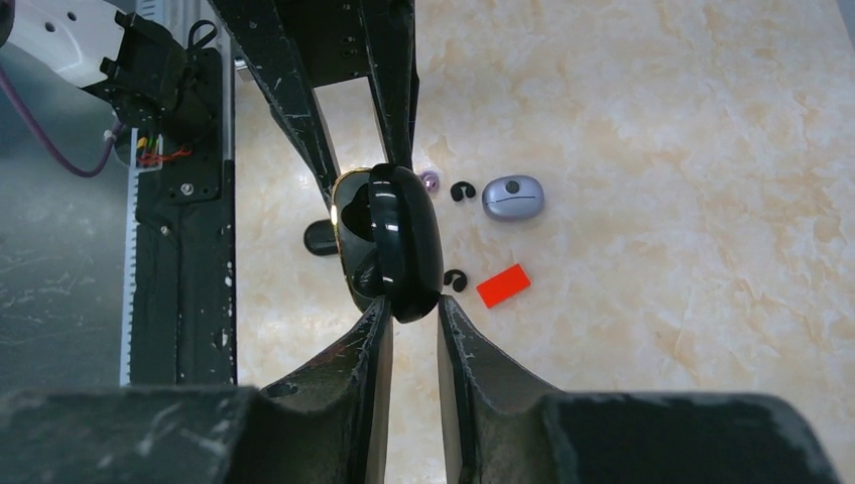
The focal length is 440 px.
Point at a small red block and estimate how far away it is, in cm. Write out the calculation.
Location: (508, 282)
Endpoints: (481, 298), (525, 274)
Apparent size = sqrt((525 - 481)**2 + (298 - 274)**2) = 50 px
Actual size ~ 5.0 cm
Depth = focal length * actual size / apparent size = 440 * 5.0 / 50 = 44.0 cm
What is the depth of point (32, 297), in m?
0.499
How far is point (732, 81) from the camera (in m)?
0.476
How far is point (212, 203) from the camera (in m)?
0.504
